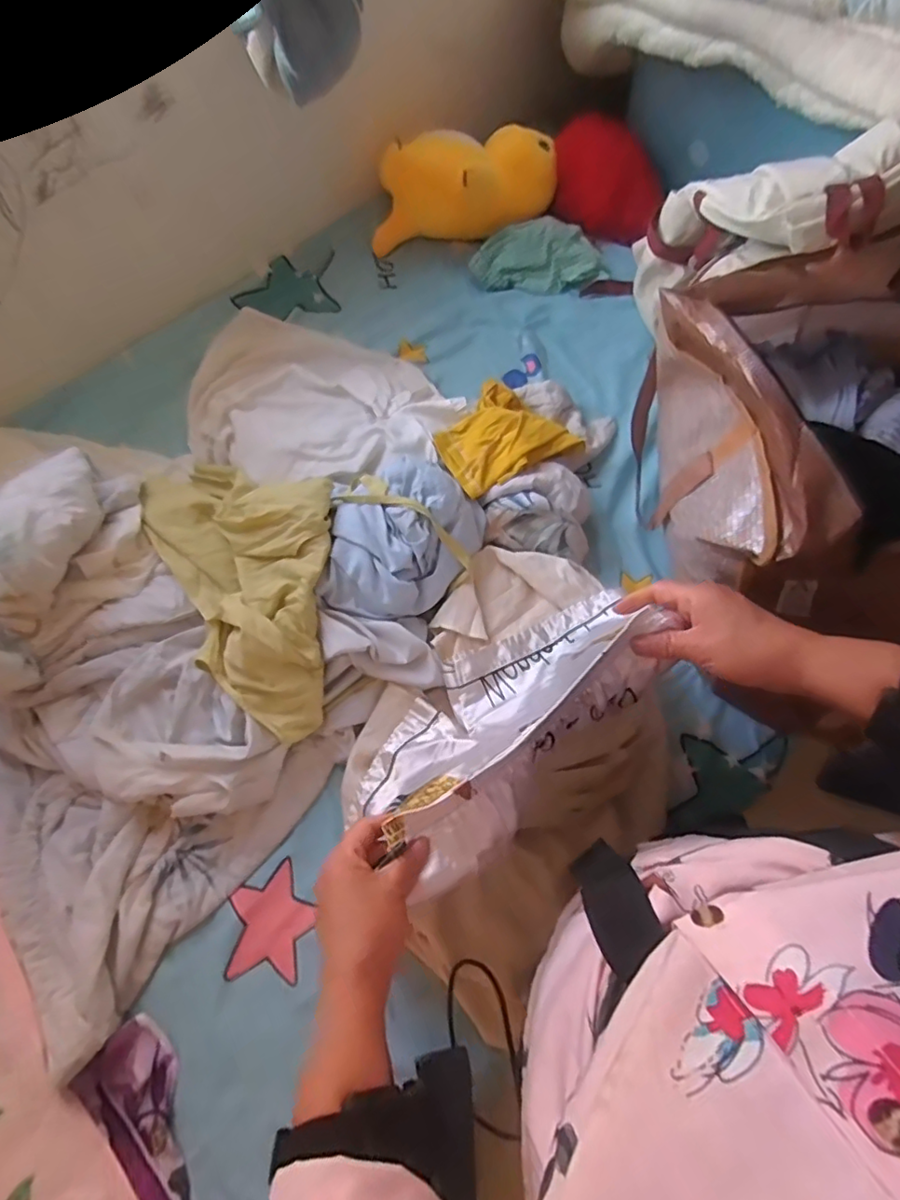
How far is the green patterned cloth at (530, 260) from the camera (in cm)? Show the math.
Opposite edges: (472, 276), (595, 246)
Real size: about 23.3 cm
Size in the image = sqrt((595 - 472)^2 + (276 - 246)^2) = 127 px
Focal length: about 580 px
Depth = focal length * real size / size in the image = 580 * 23.3 / 127 = 106.4 cm
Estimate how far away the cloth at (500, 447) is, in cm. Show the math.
Opposite edges: (550, 419), (472, 500)
Real size: about 17.0 cm
Size in the image = sqrt((550 - 472)^2 + (500 - 419)^2) = 112 px
Depth = focal length * real size / size in the image = 580 * 17.0 / 112 = 88.0 cm
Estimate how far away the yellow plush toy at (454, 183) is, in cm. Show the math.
Opposite edges: (381, 186), (556, 155)
Real size: about 32.5 cm
Size in the image = sqrt((556 - 381)^2 + (186 - 155)^2) = 178 px
Depth = focal length * real size / size in the image = 580 * 32.5 / 178 = 105.9 cm
